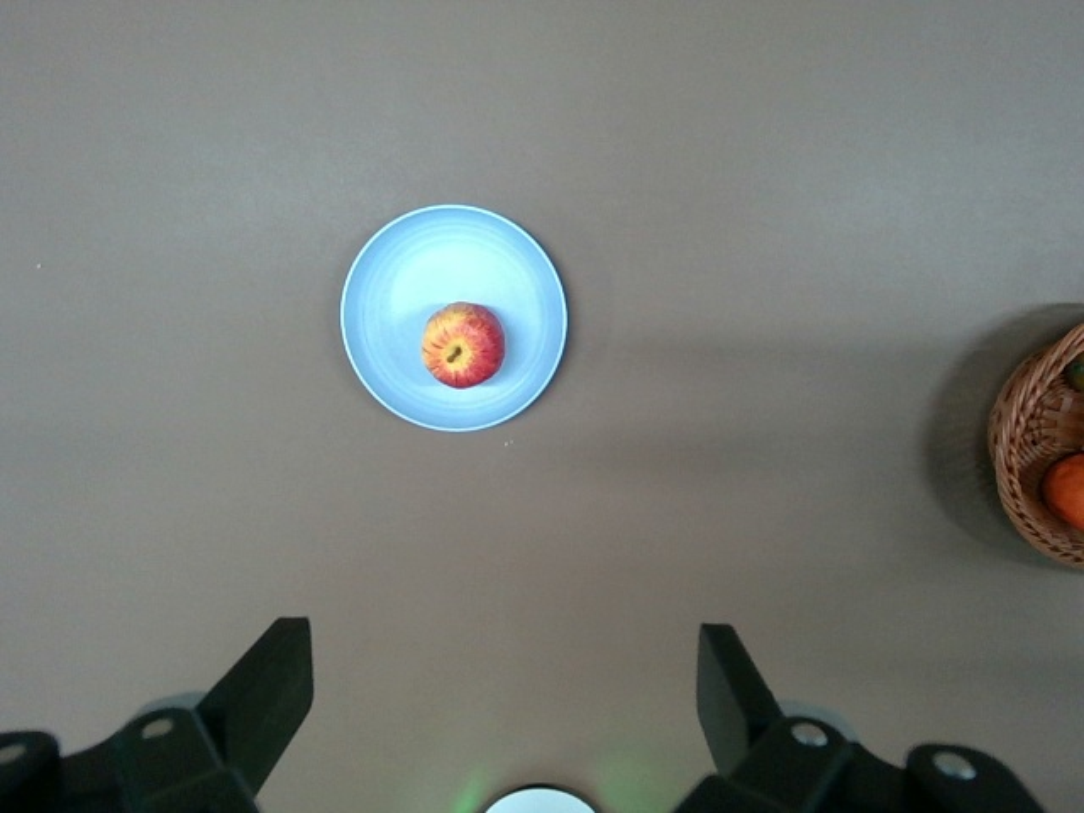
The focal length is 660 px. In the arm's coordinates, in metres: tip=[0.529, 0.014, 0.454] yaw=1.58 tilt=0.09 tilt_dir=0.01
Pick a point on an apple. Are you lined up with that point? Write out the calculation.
Apple: at (464, 334)
Spot straight below the gripper: (535, 395)
Error right in the image ≈ -0.055 m
Error up in the image ≈ 0.059 m
Image right, in the arm's axes = (cos(yaw), sin(yaw)) = (cos(1.58), sin(1.58)) = (-0.009, 1.000)
Image up, in the arm's axes = (-sin(yaw), cos(yaw)) = (-1.000, -0.009)
Move = error right · image right + error up · image up = -0.055 · (-0.009, 1.000) + 0.059 · (-1.000, -0.009) = (-0.059, -0.056) m
Target = tip + move = (0.529, 0.014) + (-0.059, -0.056) = (0.470, -0.042) m
Length of the move = √((-0.059)² + (-0.056)²) = 0.081 m
Lined up (within 0.02 m)? 0.081 ≥ 0.02, so no
